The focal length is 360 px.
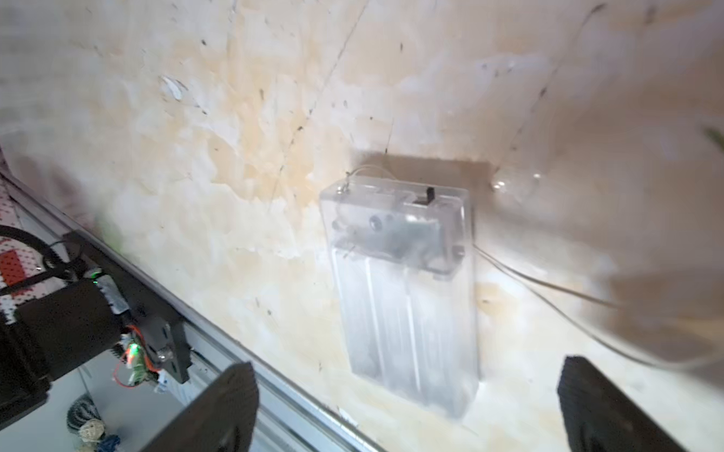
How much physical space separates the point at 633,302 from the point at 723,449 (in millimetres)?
46

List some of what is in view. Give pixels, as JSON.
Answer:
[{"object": "clear battery box", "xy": [402, 281]}]

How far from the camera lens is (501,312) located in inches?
4.88

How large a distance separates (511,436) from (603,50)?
0.433 feet

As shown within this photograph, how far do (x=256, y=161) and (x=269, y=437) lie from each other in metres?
0.205

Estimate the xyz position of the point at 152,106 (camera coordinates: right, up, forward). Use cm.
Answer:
(-11.7, 6.4, 21.5)

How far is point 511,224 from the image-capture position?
0.109 metres

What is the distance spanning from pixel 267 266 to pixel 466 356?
4.62 inches

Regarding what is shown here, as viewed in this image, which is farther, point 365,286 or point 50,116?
point 50,116

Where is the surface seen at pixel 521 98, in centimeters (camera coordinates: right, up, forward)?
(4.4, 3.3, 9.2)

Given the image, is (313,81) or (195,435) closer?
(195,435)

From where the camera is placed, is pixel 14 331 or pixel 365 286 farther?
pixel 14 331

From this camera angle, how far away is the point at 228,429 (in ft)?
0.313

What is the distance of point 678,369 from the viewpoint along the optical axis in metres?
0.095

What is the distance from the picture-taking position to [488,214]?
113 millimetres

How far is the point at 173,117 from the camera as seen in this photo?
205mm

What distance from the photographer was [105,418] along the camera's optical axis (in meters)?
0.716

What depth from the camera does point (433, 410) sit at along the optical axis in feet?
0.446
